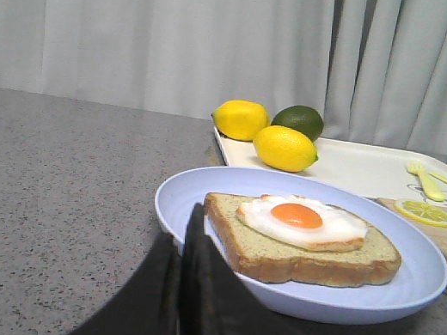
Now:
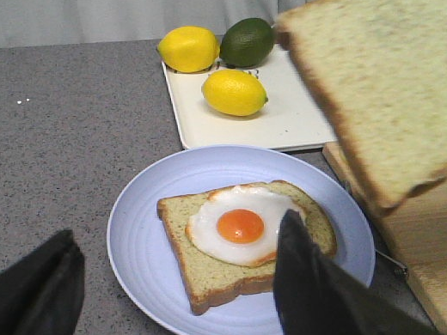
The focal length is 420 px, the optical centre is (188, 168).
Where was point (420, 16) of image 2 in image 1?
out of view
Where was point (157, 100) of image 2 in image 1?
[206, 150]
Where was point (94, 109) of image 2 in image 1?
[146, 143]
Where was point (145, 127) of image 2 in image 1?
[194, 161]
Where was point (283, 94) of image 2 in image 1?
[329, 168]
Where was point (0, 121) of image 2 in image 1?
[57, 133]
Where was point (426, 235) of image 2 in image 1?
out of view
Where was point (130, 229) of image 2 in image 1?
[175, 209]
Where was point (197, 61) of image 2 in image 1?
[248, 129]
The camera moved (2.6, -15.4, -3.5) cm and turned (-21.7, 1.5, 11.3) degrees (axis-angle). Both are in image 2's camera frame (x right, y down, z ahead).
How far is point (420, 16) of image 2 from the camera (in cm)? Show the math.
Match in image 1: out of view, so can't triangulate
Estimated depth ≈ 20.6 cm
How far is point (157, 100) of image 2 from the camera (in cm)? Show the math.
Match in image 1: (206, 150)
Lens distortion: small
With the camera's turn undone = (206, 150) rotated by (21.7, -1.5, -11.3) degrees = (175, -22)
Parallax in y = -22 − 100 = -122 px
Pixels from centre = -22 − 168 = -190 px
Depth = (focal length × move down − pixels from centre × move ahead) / parallax = (420 × (-15.4) − (-190) × (-3.5)) / (-122) = (-6468 − 665) / (-122) = -7133 / (-122) = 58.5 cm
